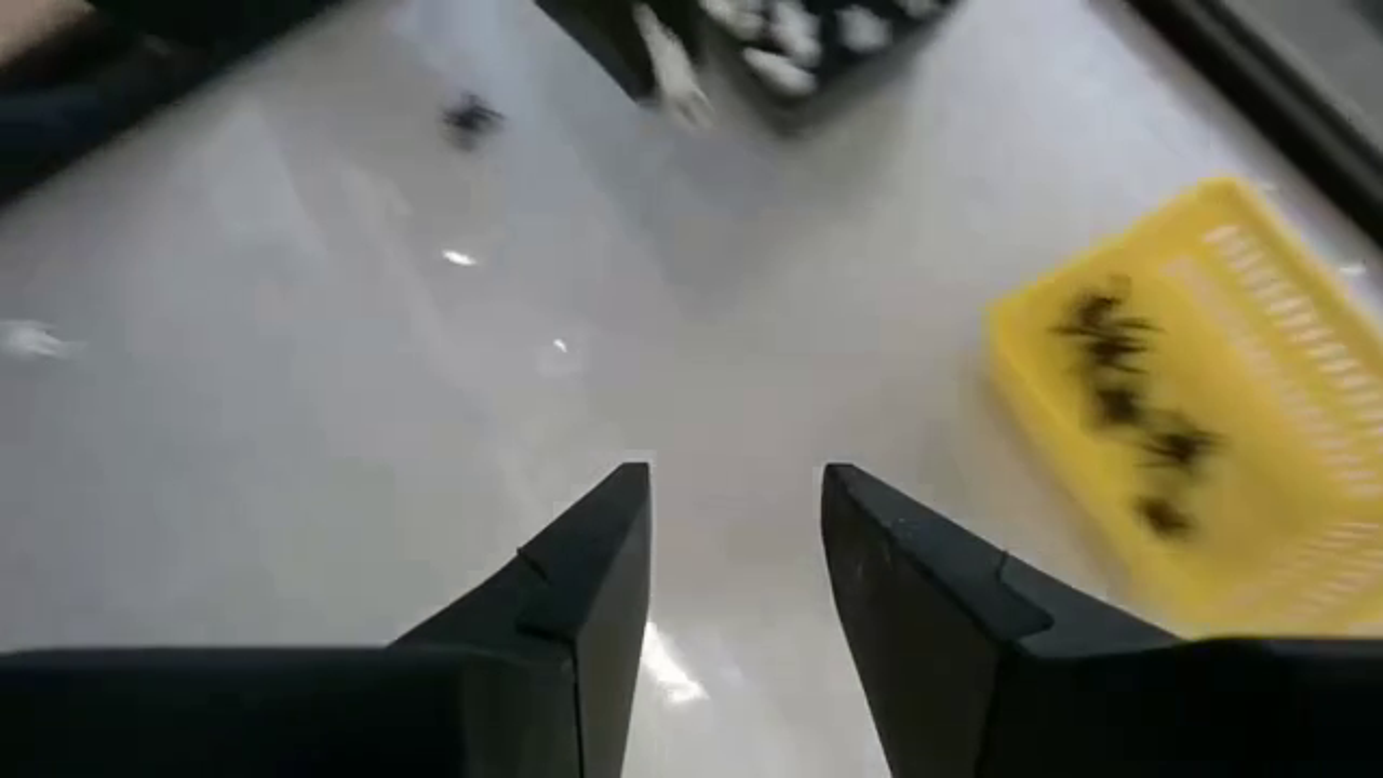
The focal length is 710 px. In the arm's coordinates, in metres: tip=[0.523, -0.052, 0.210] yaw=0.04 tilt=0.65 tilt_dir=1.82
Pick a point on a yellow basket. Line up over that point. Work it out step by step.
Yellow basket: pixel (1241, 519)
Spot straight below the gripper: (788, 554)
Gap right in the image ~ 0.184 m
Gap up in the image ~ 0.012 m
Image right, in the arm's axes = (cos(yaw), sin(yaw)) = (cos(0.04), sin(0.04)) = (0.999, 0.040)
Image up, in the arm's axes = (-sin(yaw), cos(yaw)) = (-0.040, 0.999)
Move = gap right * image right + gap up * image up = 0.184 * (0.999, 0.040) + 0.012 * (-0.040, 0.999) = (0.183, 0.019) m
New position = tip + move = (0.523, -0.052) + (0.183, 0.019) = (0.706, -0.033) m
Length of the move = sqrt(0.183**2 + 0.019**2) = 0.184 m
Already lined up (within 0.02 m)? 0.184 >= 0.02, so no
